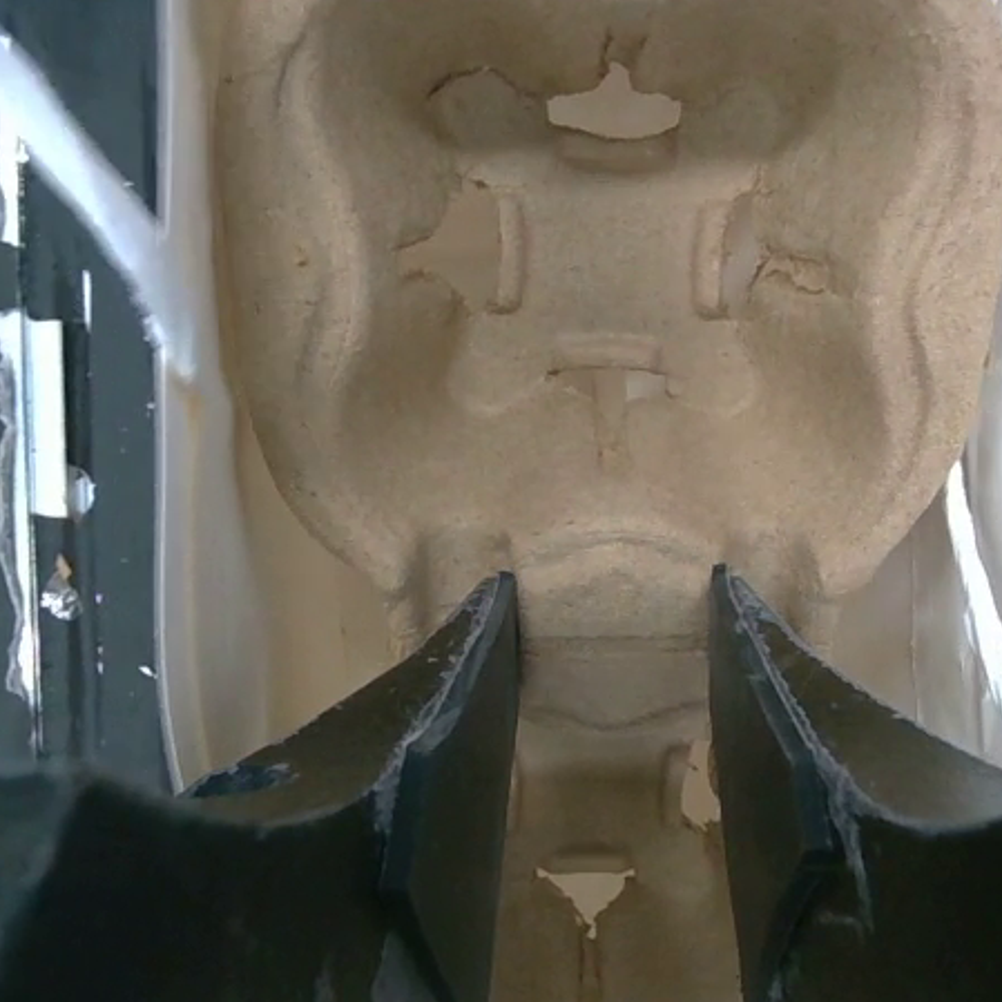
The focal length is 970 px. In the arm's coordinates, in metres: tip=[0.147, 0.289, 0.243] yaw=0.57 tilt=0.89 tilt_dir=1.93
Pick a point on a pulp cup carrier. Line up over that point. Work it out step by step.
Pulp cup carrier: pixel (610, 239)
Going straight down, the gripper lands at: (614, 595)
Gap right in the picture: about 0.003 m
Gap up in the picture: about 0.059 m
Picture right, in the arm's axes = (cos(yaw), sin(yaw)) = (cos(0.57), sin(0.57)) = (0.842, 0.540)
Picture up, in the arm's axes = (-sin(yaw), cos(yaw)) = (-0.540, 0.842)
Move = gap right * picture right + gap up * picture up = 0.003 * (0.842, 0.540) + 0.059 * (-0.540, 0.842) = (-0.029, 0.051) m
Target = tip + move = (0.147, 0.289) + (-0.029, 0.051) = (0.118, 0.340) m
Distance to move = sqrt((-0.029)^2 + 0.051^2) = 0.059 m
Lined up before the move (within 0.02 m)? 0.059 >= 0.02, so no
